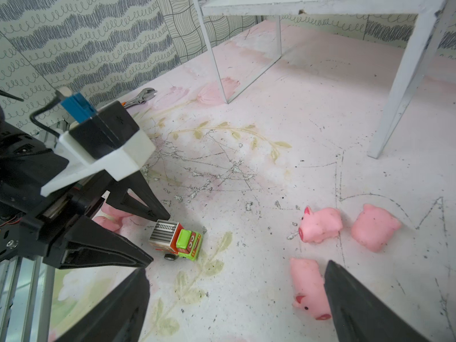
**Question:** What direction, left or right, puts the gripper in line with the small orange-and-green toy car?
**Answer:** left

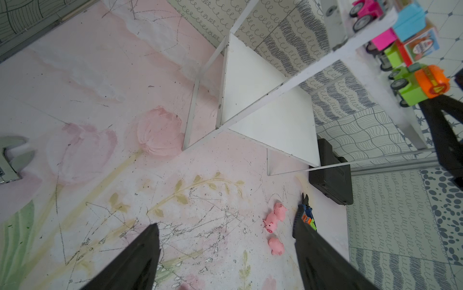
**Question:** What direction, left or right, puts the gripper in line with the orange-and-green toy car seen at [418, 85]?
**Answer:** right

